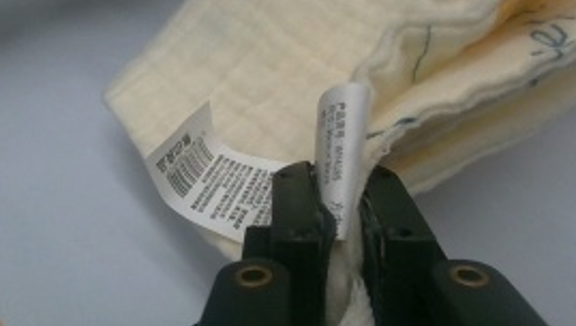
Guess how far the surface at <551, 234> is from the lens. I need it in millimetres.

roughly 148 mm

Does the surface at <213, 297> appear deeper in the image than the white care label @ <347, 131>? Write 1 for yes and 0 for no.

0

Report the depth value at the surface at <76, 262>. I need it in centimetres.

roughly 17.2 cm

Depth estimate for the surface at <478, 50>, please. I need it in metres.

roughly 0.113 m

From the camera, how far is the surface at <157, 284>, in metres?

roughly 0.162 m

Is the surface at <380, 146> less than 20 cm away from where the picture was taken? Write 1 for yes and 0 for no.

1

